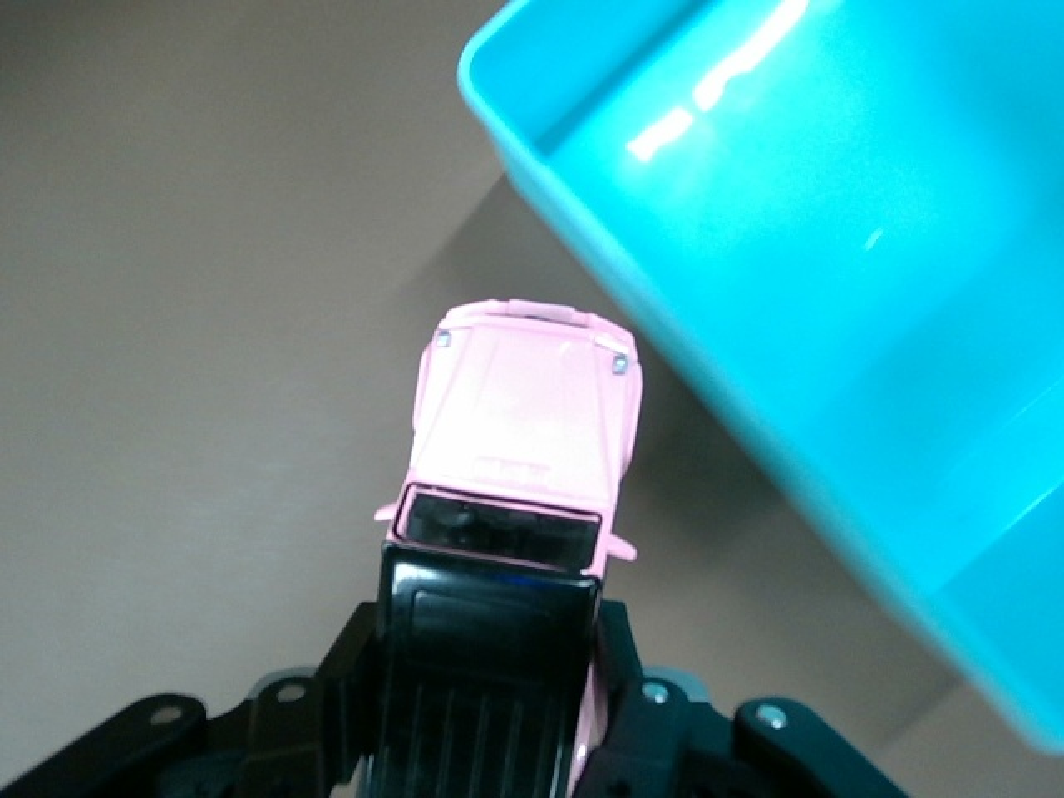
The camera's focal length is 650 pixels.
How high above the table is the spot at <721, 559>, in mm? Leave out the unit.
0
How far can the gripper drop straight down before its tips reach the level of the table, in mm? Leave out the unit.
104
